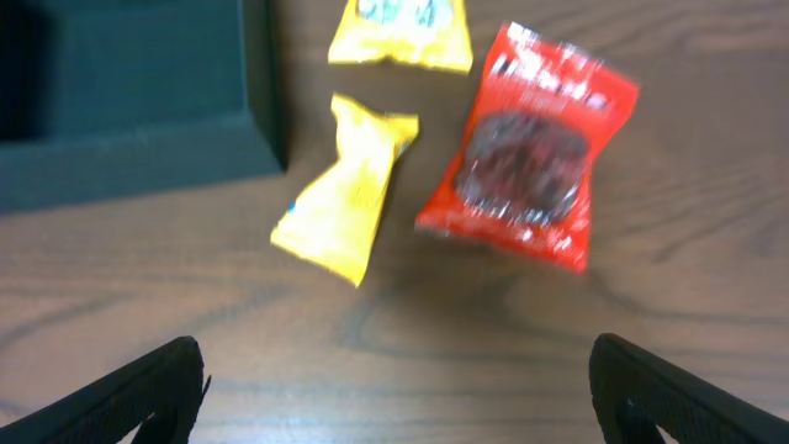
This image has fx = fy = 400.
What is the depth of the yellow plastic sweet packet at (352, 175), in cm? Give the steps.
Real size ≈ 10.6 cm
Opposite edges: (314, 261), (379, 116)
Size in pixels = √((379 - 314)² + (261 - 116)²) = 159 px
Depth = focal length · real size / size in pixels = 400 · 10.6 / 159 = 26.7 cm
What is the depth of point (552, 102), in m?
0.283
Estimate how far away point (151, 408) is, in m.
0.079
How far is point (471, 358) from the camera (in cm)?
25.9
